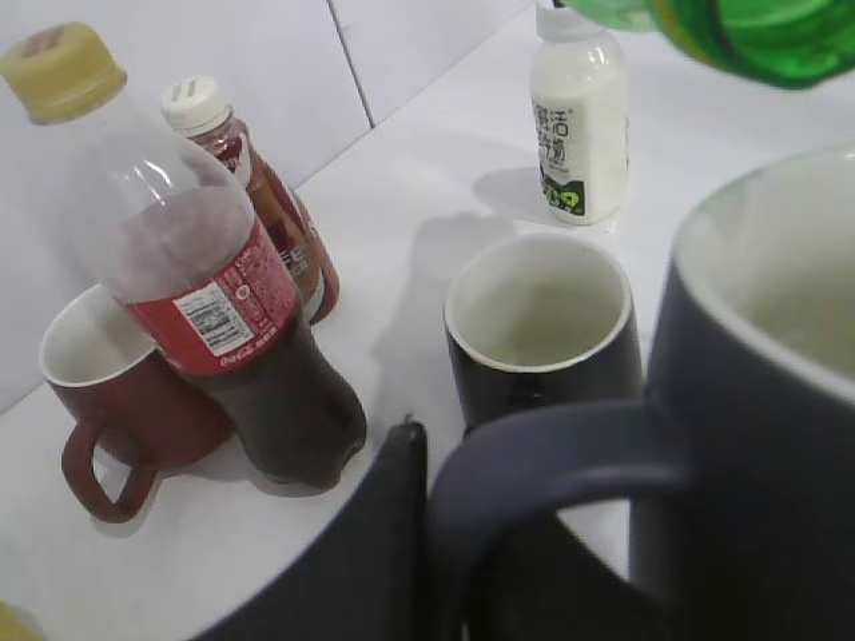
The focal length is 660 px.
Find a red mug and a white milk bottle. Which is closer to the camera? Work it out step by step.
Red mug: pixel (127, 401), depth ≈ 32.2 cm
White milk bottle: pixel (577, 127), depth ≈ 39.4 cm
Comparison: 32.2 < 39.4
Answer: red mug
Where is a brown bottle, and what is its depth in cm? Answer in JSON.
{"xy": [267, 200], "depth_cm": 37.5}
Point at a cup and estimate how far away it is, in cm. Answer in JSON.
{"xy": [762, 401], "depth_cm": 7.1}
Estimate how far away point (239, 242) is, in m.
0.24
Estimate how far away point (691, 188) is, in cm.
43.6
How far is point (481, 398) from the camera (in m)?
0.29
